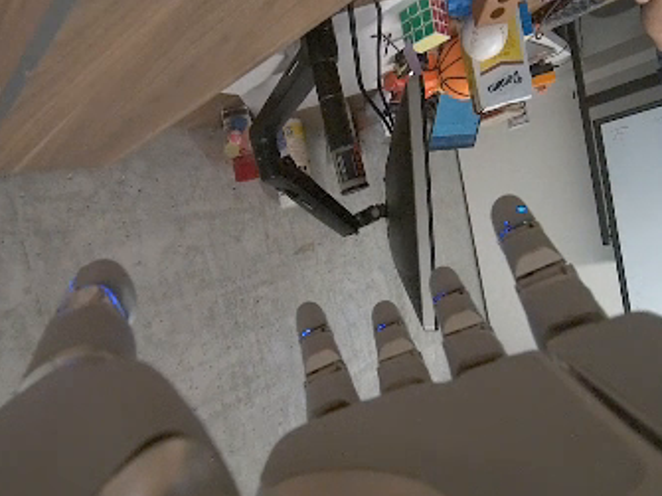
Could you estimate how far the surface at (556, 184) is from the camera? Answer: The camera is separated from the surface at (556, 184) by 201.0 cm.
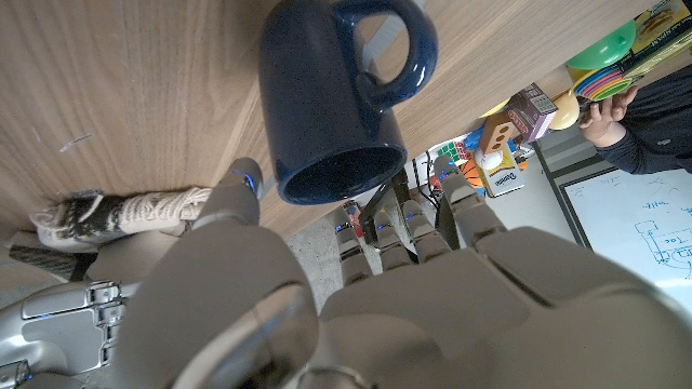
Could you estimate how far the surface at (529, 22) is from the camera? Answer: The camera is separated from the surface at (529, 22) by 21.8 cm.
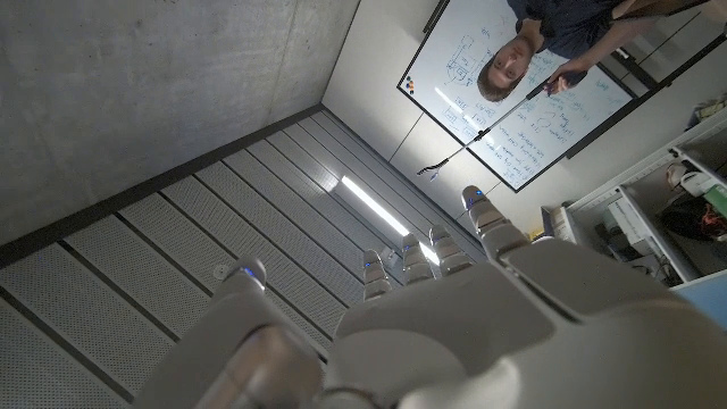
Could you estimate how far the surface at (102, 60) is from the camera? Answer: The camera is separated from the surface at (102, 60) by 84.6 cm.
